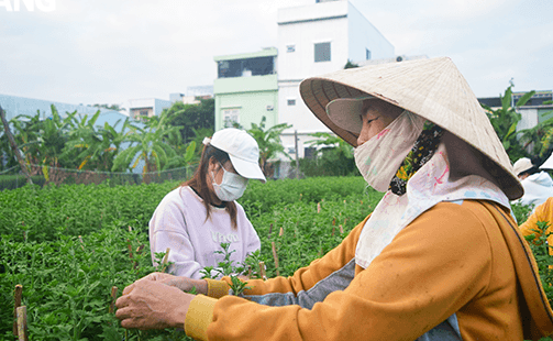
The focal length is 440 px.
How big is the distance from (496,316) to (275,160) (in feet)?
85.0

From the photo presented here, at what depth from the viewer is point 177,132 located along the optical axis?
22.8 metres

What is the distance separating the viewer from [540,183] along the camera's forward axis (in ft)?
19.2

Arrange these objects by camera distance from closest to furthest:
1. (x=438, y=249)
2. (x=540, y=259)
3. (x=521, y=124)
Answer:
(x=438, y=249), (x=540, y=259), (x=521, y=124)

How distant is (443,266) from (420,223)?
0.46ft

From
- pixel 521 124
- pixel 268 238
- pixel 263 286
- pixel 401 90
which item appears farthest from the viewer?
pixel 521 124

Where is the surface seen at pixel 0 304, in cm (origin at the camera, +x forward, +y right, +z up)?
(186, -117, -57)

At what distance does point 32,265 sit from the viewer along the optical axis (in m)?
2.06

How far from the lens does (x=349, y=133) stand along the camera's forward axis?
211 centimetres

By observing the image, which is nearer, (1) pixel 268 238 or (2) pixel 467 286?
(2) pixel 467 286

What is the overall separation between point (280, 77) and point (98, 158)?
17891mm

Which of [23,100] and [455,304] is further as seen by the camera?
[23,100]

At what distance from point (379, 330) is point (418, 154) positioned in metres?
0.64

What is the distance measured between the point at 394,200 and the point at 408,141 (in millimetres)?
219

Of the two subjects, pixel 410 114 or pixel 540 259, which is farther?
pixel 540 259

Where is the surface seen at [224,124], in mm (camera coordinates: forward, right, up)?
(31875, -3699, 3255)

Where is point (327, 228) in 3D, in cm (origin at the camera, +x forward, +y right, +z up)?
(395, 45, -52)

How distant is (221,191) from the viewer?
316cm

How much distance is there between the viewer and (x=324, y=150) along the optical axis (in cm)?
2364

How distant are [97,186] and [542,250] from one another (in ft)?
31.4

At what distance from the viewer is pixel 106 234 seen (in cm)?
271

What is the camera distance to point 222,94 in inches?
1373

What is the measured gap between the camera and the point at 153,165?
61.0 ft
